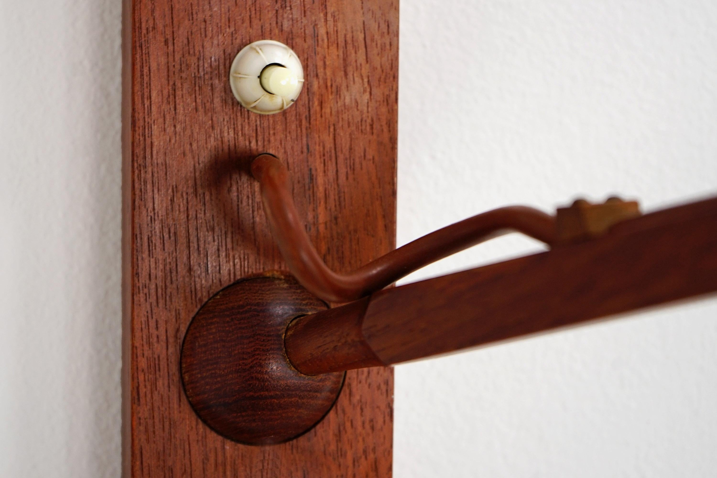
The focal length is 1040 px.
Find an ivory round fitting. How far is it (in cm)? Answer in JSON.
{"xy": [266, 77], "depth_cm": 24.5}
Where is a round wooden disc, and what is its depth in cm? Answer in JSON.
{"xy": [253, 363], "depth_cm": 25.6}
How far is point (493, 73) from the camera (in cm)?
30.6
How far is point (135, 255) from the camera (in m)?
0.247
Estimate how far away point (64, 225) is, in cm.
26.5
